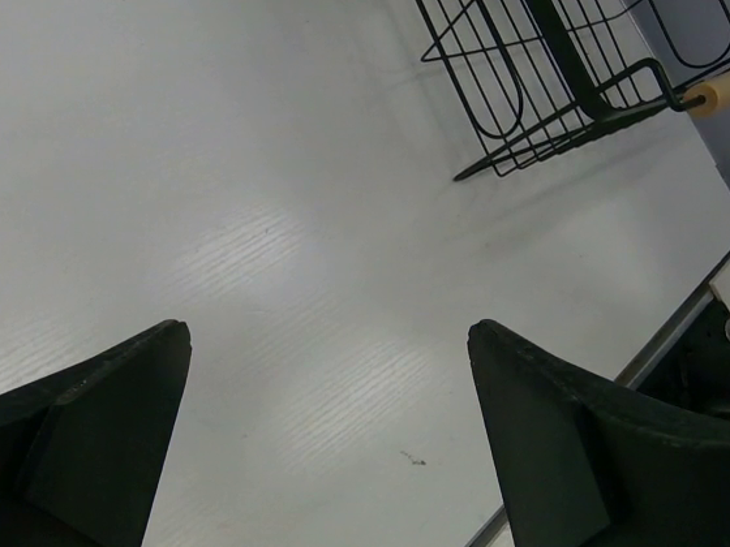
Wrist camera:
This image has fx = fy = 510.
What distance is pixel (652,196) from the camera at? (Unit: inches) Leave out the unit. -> 21.7
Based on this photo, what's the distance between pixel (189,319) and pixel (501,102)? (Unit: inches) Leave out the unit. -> 13.5
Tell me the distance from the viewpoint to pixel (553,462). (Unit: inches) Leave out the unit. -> 3.6
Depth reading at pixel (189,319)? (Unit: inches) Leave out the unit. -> 12.5
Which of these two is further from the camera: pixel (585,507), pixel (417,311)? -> pixel (417,311)
